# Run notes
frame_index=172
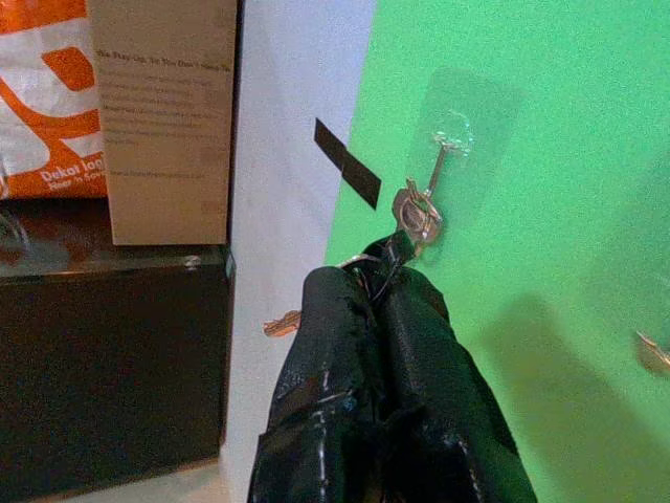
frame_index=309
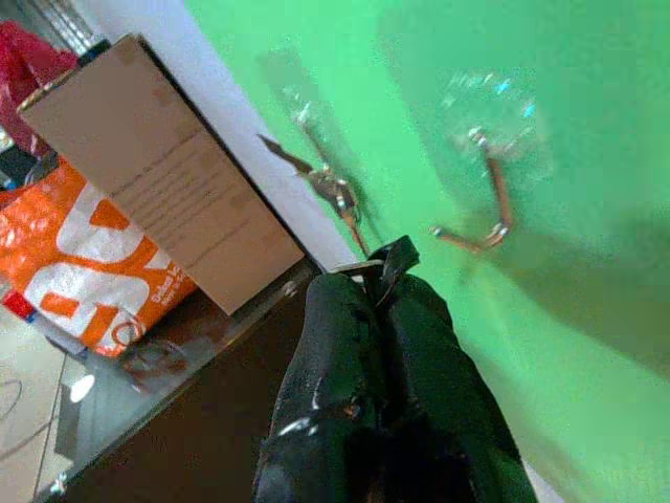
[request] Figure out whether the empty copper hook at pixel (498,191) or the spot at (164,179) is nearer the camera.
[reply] The empty copper hook at pixel (498,191)
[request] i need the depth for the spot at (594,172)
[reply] Around 7.1 centimetres
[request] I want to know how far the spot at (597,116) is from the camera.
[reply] Around 6.4 centimetres
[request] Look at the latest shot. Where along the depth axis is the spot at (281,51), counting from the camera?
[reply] Around 14.0 centimetres
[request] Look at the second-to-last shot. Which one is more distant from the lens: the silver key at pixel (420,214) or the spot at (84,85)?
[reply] The spot at (84,85)
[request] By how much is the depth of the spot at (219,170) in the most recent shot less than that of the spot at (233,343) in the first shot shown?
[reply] 9.6 centimetres
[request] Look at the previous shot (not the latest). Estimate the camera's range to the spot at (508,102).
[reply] Around 14.6 centimetres
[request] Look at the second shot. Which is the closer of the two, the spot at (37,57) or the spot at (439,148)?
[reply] The spot at (439,148)
